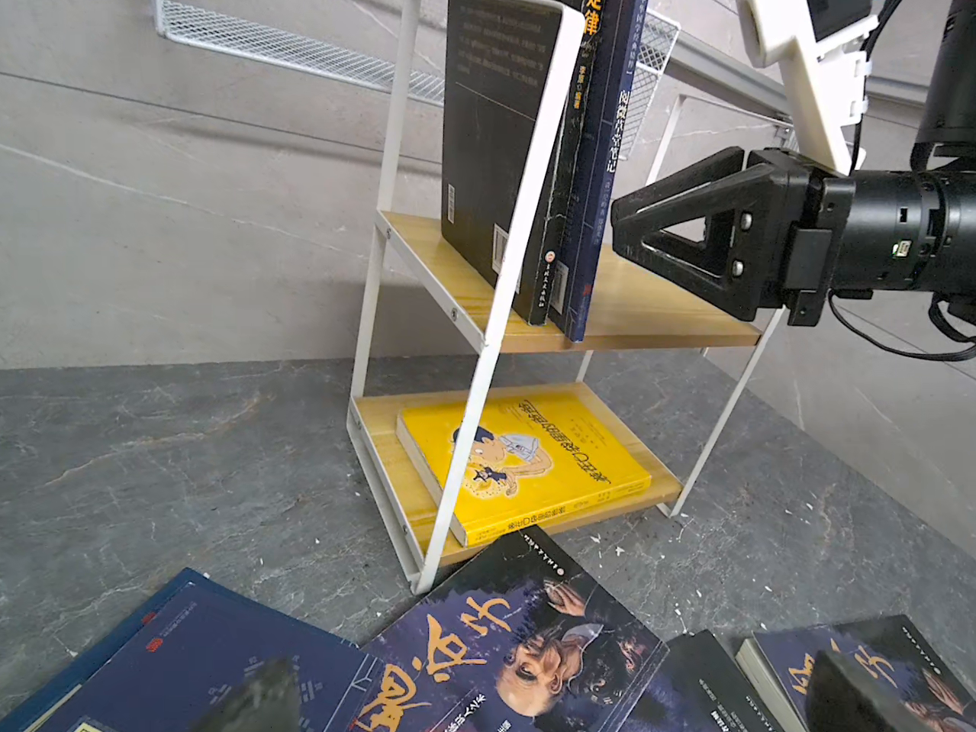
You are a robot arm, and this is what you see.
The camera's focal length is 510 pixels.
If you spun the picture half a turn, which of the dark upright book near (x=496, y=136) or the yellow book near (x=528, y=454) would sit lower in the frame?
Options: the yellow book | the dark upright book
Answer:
the dark upright book
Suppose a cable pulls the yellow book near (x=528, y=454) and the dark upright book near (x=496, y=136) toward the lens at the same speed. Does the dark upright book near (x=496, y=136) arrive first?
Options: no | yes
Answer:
yes
